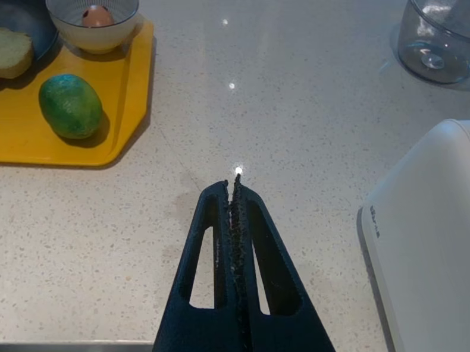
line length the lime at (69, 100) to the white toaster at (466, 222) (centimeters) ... 36.0
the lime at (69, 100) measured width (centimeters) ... 6.0
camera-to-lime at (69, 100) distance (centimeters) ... 39.5
